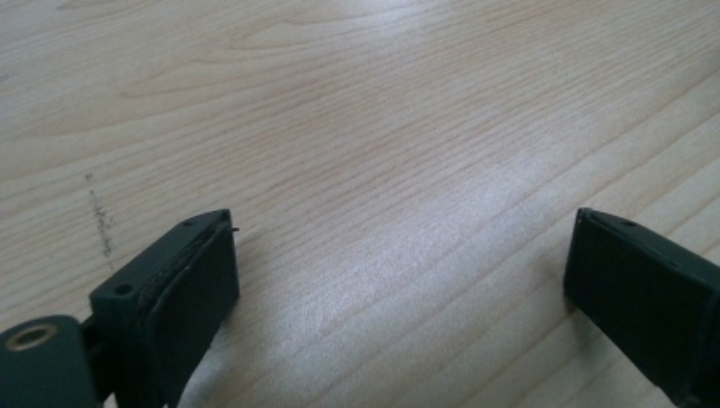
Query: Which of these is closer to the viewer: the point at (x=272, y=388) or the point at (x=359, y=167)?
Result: The point at (x=272, y=388) is nearer.
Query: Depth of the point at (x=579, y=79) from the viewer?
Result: About 12.5 cm.
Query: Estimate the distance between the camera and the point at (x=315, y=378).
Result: That's 9.0 cm.
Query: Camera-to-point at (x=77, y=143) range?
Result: Close to 11.9 cm.
